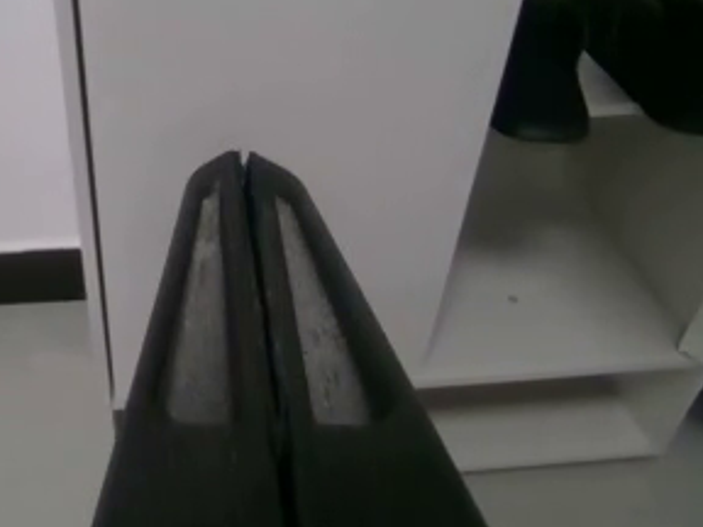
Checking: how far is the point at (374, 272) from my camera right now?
Roughly 58.4 centimetres
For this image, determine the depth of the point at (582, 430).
Roughly 86.1 centimetres
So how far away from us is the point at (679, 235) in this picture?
Roughly 76.6 centimetres
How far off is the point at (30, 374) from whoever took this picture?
Roughly 80.8 centimetres
